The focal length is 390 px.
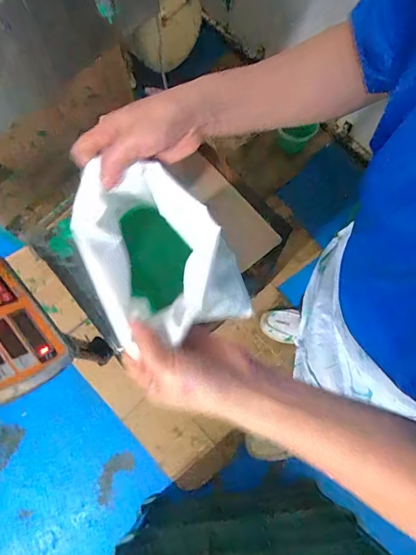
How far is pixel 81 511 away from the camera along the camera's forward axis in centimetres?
109.4

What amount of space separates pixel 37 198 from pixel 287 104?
780 millimetres

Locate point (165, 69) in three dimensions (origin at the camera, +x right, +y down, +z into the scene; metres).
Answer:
(-0.152, -0.744, 1.393)

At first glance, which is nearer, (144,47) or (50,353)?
(50,353)

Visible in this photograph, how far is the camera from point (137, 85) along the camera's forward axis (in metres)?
1.38

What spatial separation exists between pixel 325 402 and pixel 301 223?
3.576 feet

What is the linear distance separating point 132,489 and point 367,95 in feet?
3.77

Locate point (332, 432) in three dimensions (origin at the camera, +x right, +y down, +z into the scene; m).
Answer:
(0.093, 0.117, 0.295)

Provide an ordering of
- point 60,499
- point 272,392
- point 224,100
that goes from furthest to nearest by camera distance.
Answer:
point 60,499 → point 224,100 → point 272,392

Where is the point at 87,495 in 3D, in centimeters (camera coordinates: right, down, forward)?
(-34.2, 61.9, 111.6)

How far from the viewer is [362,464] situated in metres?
0.29

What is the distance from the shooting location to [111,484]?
3.710ft

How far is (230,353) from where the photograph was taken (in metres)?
0.33

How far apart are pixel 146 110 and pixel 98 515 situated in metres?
1.14

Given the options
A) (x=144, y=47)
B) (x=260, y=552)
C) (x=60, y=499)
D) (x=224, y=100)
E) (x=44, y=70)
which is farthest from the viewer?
(x=144, y=47)

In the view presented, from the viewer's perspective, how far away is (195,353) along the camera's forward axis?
31.8 cm

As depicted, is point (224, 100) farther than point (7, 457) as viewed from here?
No

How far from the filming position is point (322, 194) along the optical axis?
4.362ft

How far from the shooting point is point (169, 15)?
1.21 m

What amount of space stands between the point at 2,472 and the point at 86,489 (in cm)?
24.9

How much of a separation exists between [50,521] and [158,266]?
0.94 m

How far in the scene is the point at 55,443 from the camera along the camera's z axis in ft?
3.88

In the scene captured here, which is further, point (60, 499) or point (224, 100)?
point (60, 499)
